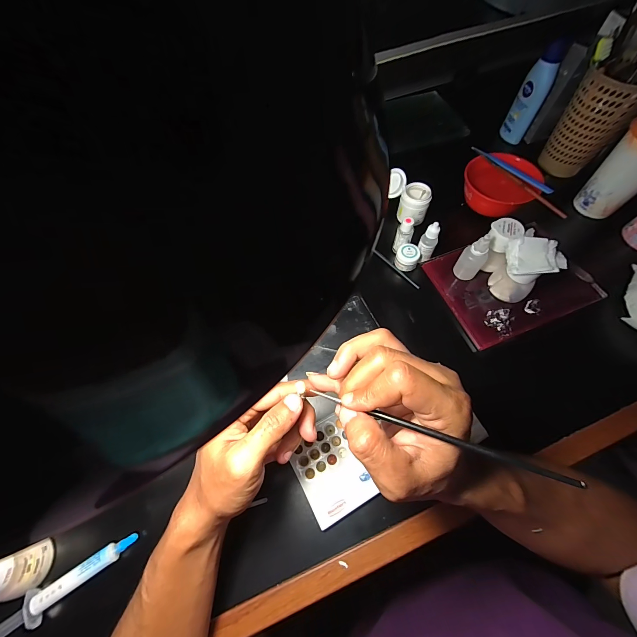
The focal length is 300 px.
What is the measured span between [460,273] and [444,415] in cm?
29.7

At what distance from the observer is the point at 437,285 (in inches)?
16.62

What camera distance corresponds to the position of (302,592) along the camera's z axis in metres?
0.278

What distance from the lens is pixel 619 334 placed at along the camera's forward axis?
0.396 meters

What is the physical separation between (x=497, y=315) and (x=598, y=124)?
1.074 ft

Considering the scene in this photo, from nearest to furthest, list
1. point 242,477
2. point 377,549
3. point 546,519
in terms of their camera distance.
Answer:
point 242,477, point 546,519, point 377,549

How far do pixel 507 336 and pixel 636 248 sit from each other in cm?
27.3

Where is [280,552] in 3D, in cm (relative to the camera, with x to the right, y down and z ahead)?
(-3.8, 23.8, 30.0)

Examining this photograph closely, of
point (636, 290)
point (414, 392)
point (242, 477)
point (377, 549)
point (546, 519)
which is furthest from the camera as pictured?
point (636, 290)

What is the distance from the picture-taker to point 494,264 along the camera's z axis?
41.0 centimetres

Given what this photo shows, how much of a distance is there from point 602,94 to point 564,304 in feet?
0.966

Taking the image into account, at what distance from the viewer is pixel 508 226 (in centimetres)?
37.9

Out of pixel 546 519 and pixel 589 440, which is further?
pixel 589 440

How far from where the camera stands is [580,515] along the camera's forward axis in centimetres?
24.4

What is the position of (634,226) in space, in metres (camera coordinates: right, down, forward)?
(0.465, -0.135, 0.434)

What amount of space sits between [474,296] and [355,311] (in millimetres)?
168

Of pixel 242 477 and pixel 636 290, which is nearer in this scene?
pixel 242 477

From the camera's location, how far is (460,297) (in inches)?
16.19

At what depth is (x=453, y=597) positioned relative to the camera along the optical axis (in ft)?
1.131

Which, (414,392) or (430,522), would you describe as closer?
(414,392)

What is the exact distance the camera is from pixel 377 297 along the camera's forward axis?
418mm

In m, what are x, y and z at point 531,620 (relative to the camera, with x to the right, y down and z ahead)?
(0.178, 0.252, 0.247)

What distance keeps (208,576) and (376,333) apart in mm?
234
